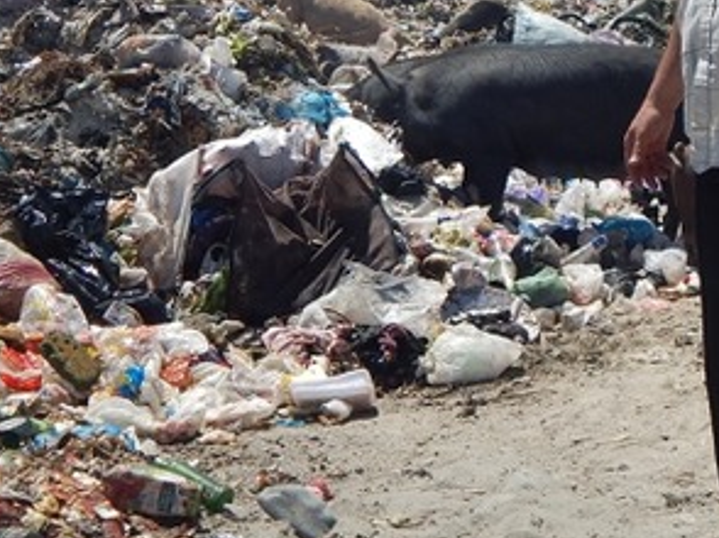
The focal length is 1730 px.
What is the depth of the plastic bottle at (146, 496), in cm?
453.5
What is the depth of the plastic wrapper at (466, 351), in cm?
609.8
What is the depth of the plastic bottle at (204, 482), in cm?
466.0
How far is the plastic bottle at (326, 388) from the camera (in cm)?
571.1
